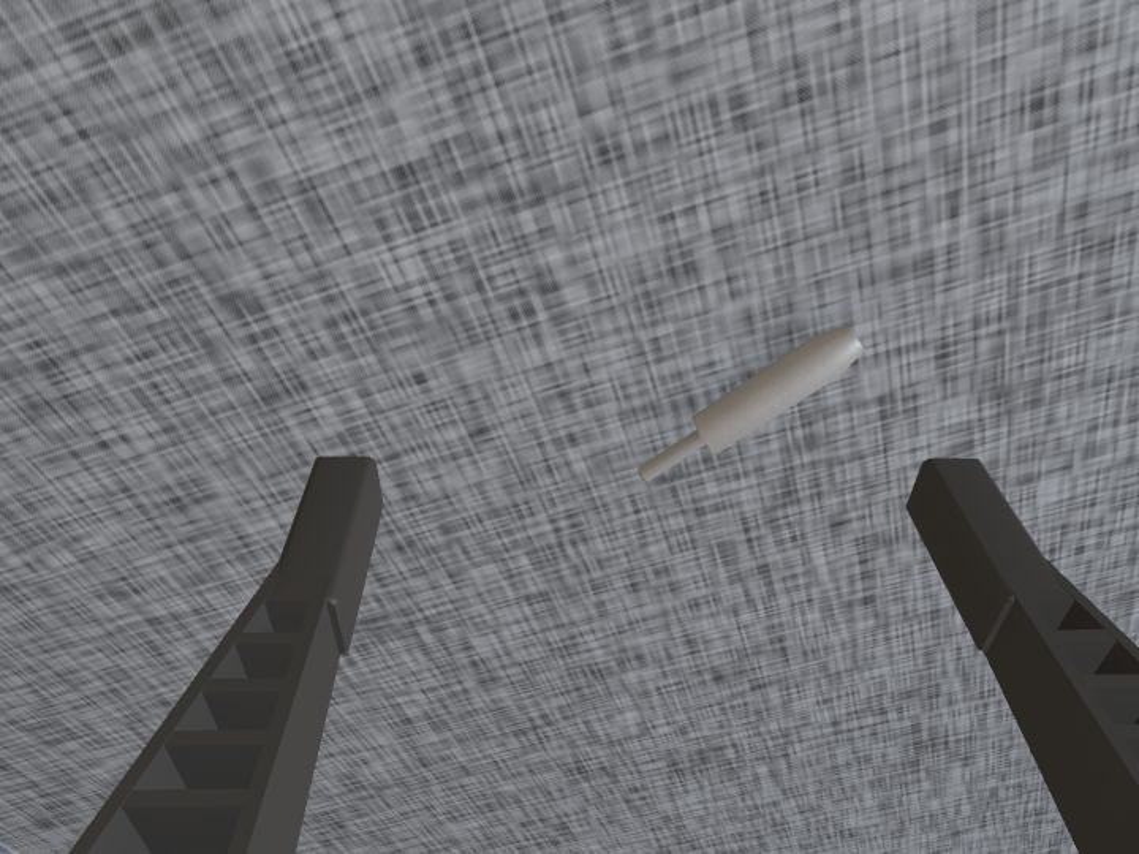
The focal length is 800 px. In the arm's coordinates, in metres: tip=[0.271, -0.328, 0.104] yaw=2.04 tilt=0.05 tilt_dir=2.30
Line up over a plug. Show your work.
Plug: pixel (763, 396)
Spot straight below the gripper: (622, 362)
Offset right in the picture ≈ 0.029 m
Offset up in the picture ≈ -0.002 m
Picture right, in the arm's axes = (cos(yaw), sin(yaw)) = (cos(2.04), sin(2.04)) = (-0.452, 0.892)
Picture up, in the arm's axes = (-sin(yaw), cos(yaw)) = (-0.892, -0.452)
Move = offset right × picture right + offset up × picture up = 0.029 × (-0.452, 0.892) + (-0.002) × (-0.892, -0.452) = (-0.011, 0.027) m
Goal = tip + move = (0.271, -0.328) + (-0.011, 0.027) = (0.260, -0.301) m
Length of the move = √((-0.011)² + 0.027²) = 0.029 m
Already lined up (within 0.02 m)? 0.029 ≥ 0.02, so no
